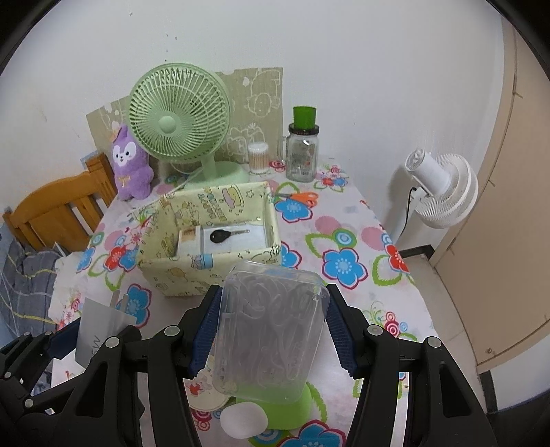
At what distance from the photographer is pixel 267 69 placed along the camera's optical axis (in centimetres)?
42.2

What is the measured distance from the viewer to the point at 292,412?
0.188 m

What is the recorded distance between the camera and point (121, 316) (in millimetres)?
115

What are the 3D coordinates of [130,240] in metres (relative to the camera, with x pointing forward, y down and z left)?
(0.402, 0.011, 0.326)

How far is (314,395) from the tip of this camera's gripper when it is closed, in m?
0.190

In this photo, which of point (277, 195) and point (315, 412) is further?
point (277, 195)

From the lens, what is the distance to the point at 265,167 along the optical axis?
55.8 centimetres

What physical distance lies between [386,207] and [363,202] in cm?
47.7

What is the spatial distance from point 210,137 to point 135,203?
323 millimetres

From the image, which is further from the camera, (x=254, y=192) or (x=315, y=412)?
(x=254, y=192)

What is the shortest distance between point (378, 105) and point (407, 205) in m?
0.356

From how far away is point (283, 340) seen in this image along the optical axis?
0.345 feet

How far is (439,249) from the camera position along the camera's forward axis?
3.518 ft

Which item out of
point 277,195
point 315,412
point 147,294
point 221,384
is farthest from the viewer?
point 277,195

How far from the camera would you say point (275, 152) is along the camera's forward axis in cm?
60.6

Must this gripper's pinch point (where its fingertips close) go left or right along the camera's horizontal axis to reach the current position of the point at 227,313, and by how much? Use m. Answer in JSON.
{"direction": "left", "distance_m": 0.026}

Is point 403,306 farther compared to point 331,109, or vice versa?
point 331,109

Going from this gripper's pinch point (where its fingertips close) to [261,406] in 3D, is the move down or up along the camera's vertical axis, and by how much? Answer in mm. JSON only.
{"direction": "down", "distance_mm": 159}

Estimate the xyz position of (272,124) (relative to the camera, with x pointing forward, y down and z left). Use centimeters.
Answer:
(54.1, -31.3, 0.4)

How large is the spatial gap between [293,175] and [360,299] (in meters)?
0.341

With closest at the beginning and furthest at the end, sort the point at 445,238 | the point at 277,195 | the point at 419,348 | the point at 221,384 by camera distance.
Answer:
the point at 419,348
the point at 221,384
the point at 277,195
the point at 445,238

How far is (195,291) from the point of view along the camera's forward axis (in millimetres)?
297

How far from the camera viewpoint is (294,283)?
0.115m

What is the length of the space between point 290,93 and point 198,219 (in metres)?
0.413

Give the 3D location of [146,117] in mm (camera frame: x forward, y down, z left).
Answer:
(284, -210, 227)

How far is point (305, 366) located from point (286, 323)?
30 mm

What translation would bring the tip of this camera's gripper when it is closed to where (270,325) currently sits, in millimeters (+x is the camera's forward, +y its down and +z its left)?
(-22, 12, 3)
